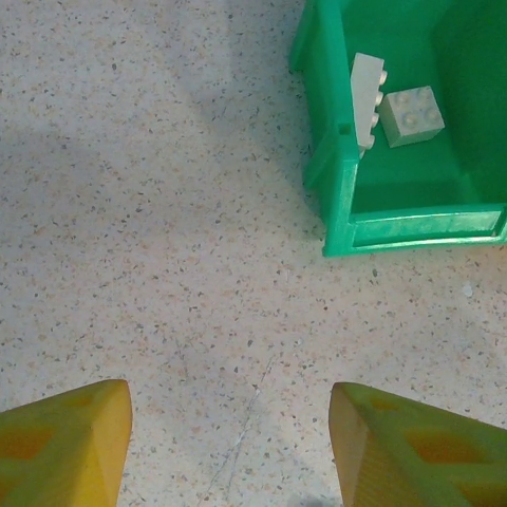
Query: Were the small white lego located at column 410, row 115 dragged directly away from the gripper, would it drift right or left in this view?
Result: right
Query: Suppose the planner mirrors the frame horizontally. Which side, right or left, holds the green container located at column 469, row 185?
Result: left
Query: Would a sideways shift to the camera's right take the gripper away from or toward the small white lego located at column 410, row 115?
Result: toward
